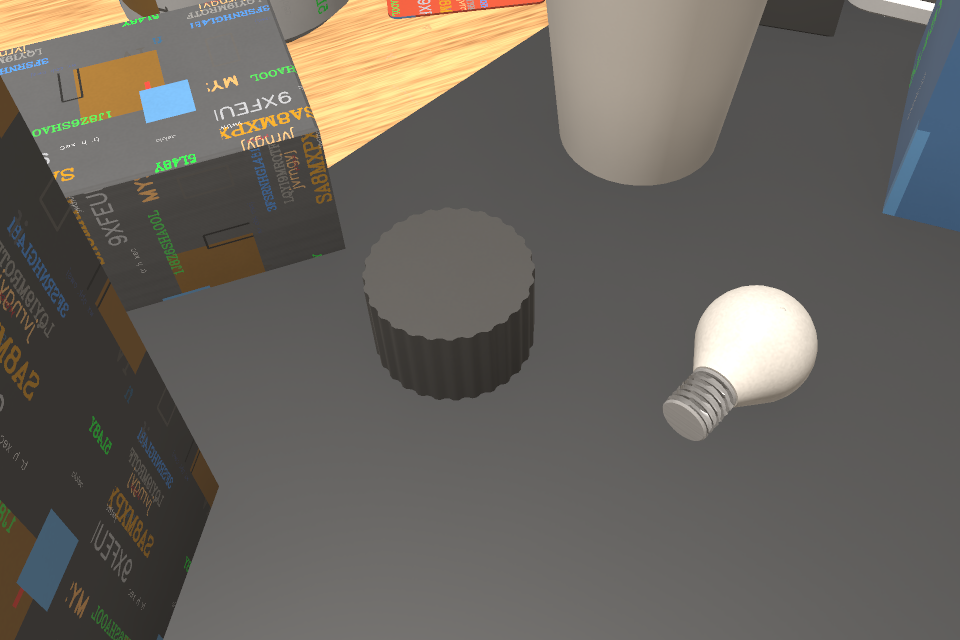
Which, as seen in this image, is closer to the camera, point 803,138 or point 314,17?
point 803,138

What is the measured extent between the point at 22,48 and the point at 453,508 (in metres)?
0.162

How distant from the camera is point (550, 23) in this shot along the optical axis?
0.837 feet

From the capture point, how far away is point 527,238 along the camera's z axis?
26.8cm

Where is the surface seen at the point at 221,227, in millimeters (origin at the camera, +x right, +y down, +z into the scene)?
(-64, -23, 246)

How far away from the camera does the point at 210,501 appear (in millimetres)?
221

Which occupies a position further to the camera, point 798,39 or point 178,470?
point 798,39

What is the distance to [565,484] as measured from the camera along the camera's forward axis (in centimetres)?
22.3

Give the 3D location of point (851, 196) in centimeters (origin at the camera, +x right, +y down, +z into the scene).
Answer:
(10.3, -3.4, 27.3)

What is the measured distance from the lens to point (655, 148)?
265 mm

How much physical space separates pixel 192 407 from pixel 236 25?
0.328 feet

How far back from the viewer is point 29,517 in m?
0.150

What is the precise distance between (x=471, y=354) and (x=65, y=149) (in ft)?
0.351

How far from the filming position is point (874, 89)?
0.980ft

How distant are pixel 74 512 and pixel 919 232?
0.713 feet

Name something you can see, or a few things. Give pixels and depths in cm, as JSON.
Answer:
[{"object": "cap", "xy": [451, 302], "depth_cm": 22.4}, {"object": "box", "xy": [181, 146], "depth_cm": 23.1}]

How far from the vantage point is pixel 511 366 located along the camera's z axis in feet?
0.780
